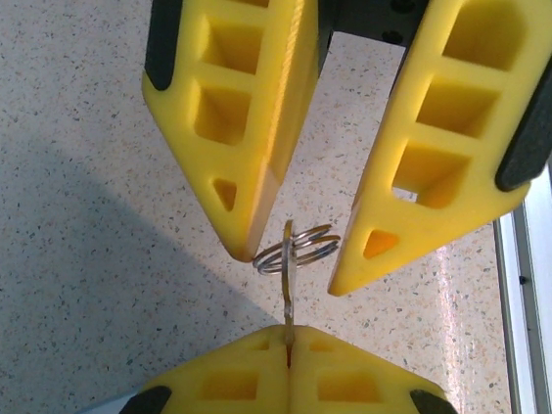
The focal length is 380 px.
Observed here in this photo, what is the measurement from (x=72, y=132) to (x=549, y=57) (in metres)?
0.328

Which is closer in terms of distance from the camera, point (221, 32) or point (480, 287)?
point (221, 32)

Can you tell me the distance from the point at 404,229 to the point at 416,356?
0.218 meters

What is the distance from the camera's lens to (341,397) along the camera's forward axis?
2.79 inches

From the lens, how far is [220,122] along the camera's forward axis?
3.19 inches

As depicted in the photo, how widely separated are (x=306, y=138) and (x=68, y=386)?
24.6 centimetres

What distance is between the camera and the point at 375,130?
0.288m

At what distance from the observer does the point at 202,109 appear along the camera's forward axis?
72 mm

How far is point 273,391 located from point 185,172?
42 millimetres

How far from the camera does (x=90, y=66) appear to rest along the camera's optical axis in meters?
0.322

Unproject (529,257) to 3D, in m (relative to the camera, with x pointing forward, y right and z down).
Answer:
(0.256, 0.175, 0.035)

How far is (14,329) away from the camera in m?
0.277

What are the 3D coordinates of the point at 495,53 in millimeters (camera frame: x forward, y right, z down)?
(63, 37, -26)

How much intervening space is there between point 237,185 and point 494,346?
250 millimetres

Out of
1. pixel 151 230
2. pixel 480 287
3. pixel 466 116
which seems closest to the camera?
pixel 466 116

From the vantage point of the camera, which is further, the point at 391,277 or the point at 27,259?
the point at 27,259

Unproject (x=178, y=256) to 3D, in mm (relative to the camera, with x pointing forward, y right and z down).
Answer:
(279, -71, 36)

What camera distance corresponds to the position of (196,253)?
0.279 m

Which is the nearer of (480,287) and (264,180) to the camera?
(264,180)

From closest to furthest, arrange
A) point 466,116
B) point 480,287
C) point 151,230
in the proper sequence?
1. point 466,116
2. point 480,287
3. point 151,230

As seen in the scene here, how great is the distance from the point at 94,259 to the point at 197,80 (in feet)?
0.835

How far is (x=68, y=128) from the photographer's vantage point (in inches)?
12.23

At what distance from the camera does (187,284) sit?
0.900ft
